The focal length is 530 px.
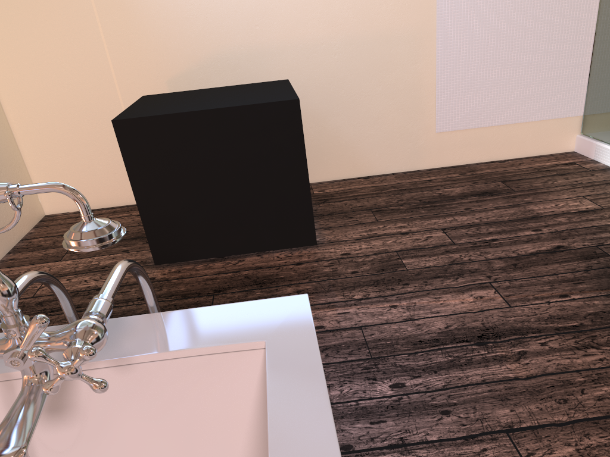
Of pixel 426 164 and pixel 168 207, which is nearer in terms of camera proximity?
pixel 168 207

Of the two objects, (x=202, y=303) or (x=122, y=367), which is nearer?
(x=122, y=367)

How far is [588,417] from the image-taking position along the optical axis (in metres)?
1.55

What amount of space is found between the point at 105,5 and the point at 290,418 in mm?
3245

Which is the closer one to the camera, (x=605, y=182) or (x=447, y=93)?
(x=605, y=182)

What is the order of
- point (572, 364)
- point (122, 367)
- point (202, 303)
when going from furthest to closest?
point (202, 303), point (572, 364), point (122, 367)

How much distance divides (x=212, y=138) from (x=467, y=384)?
1.58 metres

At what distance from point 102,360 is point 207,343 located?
0.18 meters

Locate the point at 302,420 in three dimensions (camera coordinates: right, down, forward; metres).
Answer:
(0.00, 0.23, 0.72)

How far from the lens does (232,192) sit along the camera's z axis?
104 inches

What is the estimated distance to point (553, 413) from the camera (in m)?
1.58

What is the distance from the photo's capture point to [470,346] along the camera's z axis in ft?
6.24

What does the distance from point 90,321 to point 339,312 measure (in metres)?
1.58

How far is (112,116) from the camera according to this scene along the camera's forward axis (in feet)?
11.4

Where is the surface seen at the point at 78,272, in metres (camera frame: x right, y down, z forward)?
(-1.20, 0.12, 2.81)

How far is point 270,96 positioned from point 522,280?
4.81ft

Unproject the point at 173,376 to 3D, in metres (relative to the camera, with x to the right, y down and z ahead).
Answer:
(-0.23, 0.22, 0.91)

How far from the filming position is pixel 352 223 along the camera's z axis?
10.0ft

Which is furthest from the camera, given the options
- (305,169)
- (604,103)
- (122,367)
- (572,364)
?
(604,103)

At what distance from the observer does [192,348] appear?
2.93ft

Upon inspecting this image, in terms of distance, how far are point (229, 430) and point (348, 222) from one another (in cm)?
221

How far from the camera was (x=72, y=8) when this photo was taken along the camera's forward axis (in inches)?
126

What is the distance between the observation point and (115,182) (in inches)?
145
